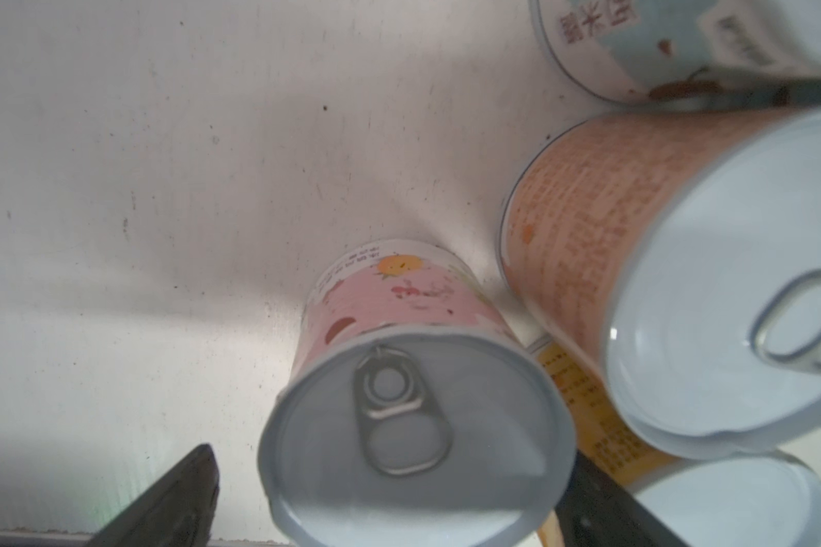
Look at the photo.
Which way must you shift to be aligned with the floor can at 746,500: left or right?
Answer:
Right.
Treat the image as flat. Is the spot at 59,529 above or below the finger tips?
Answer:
Below.
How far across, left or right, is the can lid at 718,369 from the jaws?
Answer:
Right: 78 mm.
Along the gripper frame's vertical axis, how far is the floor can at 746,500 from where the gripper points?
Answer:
Down: 3 mm.
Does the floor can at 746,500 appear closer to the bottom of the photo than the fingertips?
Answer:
Yes.
